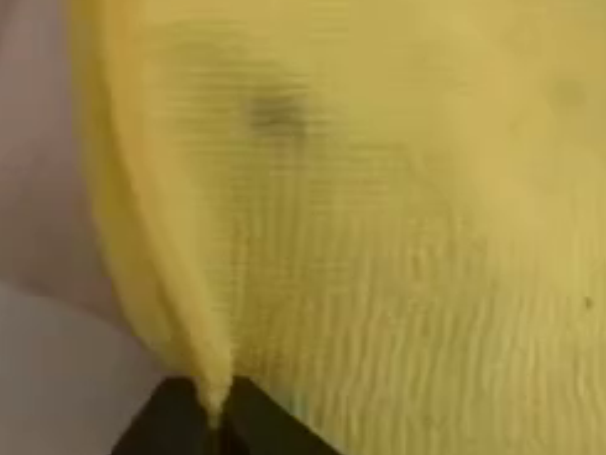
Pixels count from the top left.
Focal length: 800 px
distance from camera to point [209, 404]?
Its depth is about 9.7cm.
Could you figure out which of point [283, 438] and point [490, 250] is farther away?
Point [490, 250], by depth.
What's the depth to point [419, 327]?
It's about 11.3cm away.
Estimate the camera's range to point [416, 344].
Looks like 11.3cm.
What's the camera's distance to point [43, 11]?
10.1cm, roughly.
